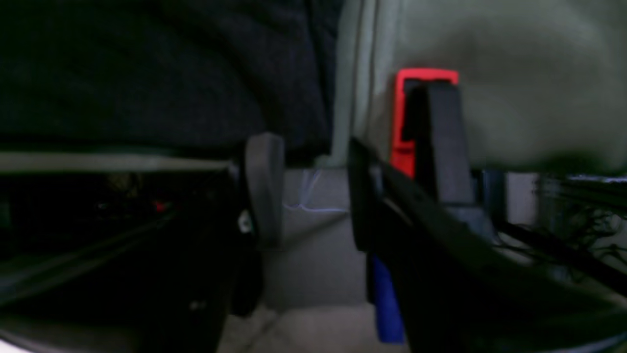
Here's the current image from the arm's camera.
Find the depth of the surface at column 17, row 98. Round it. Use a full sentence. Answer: The surface at column 17, row 98 is at a depth of 0.14 m.
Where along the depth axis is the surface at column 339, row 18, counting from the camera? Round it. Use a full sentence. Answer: The surface at column 339, row 18 sits 0.13 m from the camera.
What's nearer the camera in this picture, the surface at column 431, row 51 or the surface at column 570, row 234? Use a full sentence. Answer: Of the surface at column 431, row 51 and the surface at column 570, row 234, the camera is closer to the surface at column 431, row 51.
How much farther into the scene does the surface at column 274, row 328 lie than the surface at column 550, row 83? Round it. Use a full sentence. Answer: The surface at column 274, row 328 is more remote from the camera than the surface at column 550, row 83 by 0.79 m.
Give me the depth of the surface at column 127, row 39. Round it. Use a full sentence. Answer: The distance from the camera to the surface at column 127, row 39 is 0.13 m.
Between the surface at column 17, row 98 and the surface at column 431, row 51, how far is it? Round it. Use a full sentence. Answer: The real-world distance between the surface at column 431, row 51 and the surface at column 17, row 98 is approximately 0.21 m.
